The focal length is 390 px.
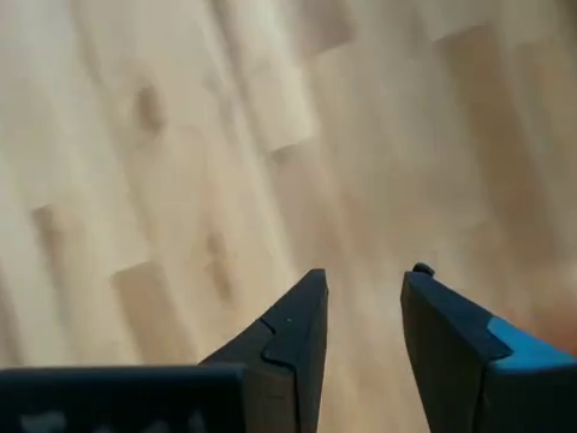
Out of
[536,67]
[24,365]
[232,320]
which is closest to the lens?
[536,67]

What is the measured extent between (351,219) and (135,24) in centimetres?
19.9

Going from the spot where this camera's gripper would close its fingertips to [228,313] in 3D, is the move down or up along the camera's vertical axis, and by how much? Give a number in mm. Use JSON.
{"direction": "down", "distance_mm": 47}

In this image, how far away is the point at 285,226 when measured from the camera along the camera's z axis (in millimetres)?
262

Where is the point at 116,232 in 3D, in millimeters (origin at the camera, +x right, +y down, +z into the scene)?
(-121, 12, 290)

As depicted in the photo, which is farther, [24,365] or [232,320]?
[24,365]

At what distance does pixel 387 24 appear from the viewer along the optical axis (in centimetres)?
24.1

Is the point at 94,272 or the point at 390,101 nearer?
the point at 390,101

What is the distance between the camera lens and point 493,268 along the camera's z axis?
0.23 metres

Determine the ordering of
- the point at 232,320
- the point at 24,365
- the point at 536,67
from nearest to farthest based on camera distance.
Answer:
the point at 536,67 → the point at 232,320 → the point at 24,365

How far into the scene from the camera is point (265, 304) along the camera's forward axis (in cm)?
26.8

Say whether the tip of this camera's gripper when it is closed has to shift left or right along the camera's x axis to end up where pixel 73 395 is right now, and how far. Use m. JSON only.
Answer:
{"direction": "left", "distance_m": 0.041}

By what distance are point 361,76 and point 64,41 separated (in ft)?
0.69

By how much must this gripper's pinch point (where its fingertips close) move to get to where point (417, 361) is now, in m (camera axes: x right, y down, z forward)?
(0.008, 0.015, -0.019)

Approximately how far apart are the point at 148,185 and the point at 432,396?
0.25m

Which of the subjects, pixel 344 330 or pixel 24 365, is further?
pixel 24 365

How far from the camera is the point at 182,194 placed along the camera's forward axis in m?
0.28

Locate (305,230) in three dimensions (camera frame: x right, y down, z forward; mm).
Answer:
(12, 9, 259)

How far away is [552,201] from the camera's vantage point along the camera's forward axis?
224mm

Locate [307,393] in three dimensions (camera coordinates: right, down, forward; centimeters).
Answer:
(0.3, 3.0, 6.7)

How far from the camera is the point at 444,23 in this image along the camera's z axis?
233 millimetres

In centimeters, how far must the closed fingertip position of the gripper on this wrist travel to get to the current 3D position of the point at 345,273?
14.9

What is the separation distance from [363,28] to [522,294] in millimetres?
196

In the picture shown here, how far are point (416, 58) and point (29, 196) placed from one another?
289 millimetres

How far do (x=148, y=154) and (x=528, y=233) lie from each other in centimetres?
25.6

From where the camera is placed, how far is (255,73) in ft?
0.86

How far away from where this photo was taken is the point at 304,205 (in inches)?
10.15
